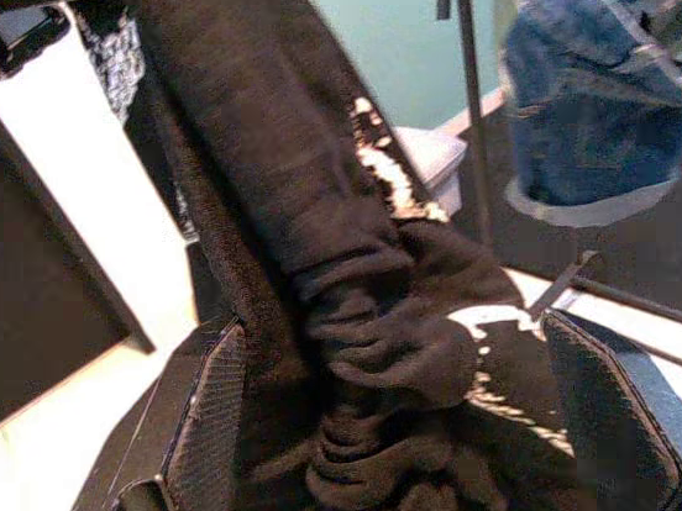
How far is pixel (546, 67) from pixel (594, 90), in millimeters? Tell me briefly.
From pixel (546, 67) to pixel (594, 90) it is 49 mm.
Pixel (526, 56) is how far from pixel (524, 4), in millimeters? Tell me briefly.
The estimated distance from pixel (526, 56) to pixel (524, 4) is 41 mm.
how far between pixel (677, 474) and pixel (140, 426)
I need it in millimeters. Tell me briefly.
The direct distance between pixel (677, 474) and pixel (140, 426) works out to 76 mm.
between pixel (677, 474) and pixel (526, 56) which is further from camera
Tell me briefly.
Measured from the camera, the farther of pixel (677, 474) and pixel (526, 56) is pixel (526, 56).
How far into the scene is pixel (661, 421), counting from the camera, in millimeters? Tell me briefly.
Seen from the camera, pixel (661, 421) lies at a depth of 71 mm.
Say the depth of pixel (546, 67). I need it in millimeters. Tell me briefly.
The z-distance from the camera to pixel (546, 67) is 422 mm.
